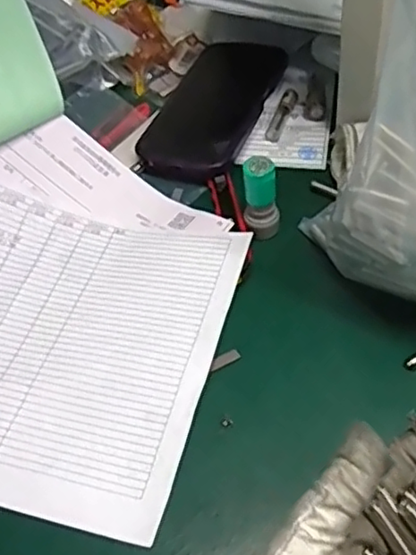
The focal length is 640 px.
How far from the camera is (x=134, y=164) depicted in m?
0.52

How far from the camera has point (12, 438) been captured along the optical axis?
37.7cm

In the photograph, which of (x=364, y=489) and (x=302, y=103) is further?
(x=302, y=103)

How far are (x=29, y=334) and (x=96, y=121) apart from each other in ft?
0.69

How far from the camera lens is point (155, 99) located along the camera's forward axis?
0.56 m

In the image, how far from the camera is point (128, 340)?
0.41m

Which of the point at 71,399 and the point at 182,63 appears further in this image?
the point at 182,63

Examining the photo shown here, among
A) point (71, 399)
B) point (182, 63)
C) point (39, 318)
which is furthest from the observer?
point (182, 63)

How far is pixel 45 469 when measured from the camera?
1.189 ft

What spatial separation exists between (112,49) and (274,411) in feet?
1.14

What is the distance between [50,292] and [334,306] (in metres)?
0.19

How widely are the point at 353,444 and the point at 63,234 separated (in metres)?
0.29

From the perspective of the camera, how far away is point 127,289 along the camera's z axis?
439 mm

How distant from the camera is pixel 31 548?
0.34 metres

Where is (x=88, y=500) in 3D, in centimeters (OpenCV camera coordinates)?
(-6.4, 12.0, 34.8)

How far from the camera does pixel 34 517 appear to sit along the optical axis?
34.6 centimetres

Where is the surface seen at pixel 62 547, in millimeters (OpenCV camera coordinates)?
(-75, 139, 335)

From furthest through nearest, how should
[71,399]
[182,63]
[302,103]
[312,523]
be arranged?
[182,63] > [302,103] > [71,399] > [312,523]

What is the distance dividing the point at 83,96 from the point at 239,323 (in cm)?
25.9

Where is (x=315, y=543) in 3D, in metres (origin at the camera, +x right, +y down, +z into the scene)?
(0.040, 0.100, 0.235)

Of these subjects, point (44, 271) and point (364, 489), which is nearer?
point (364, 489)

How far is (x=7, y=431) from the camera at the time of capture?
0.38 meters

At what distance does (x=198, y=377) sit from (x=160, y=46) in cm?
34.2
